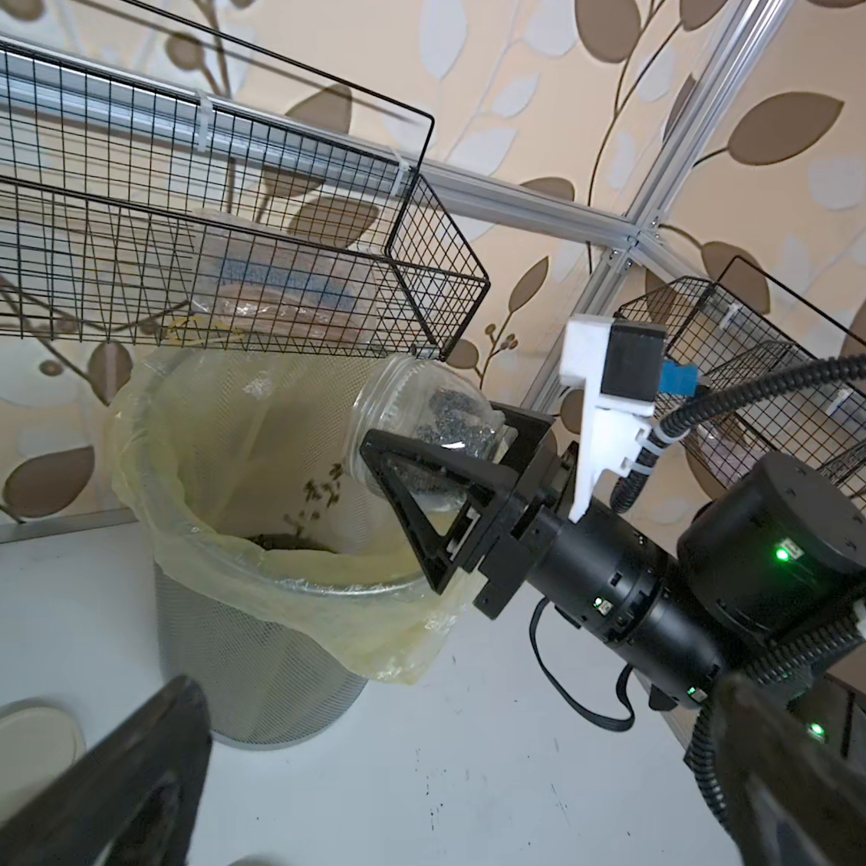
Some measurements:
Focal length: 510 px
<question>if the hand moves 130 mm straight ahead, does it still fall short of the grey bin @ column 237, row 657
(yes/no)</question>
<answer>yes</answer>
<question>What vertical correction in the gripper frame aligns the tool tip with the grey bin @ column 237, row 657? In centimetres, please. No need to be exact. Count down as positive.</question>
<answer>23</answer>
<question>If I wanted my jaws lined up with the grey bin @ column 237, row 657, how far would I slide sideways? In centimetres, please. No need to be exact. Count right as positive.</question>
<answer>-16</answer>
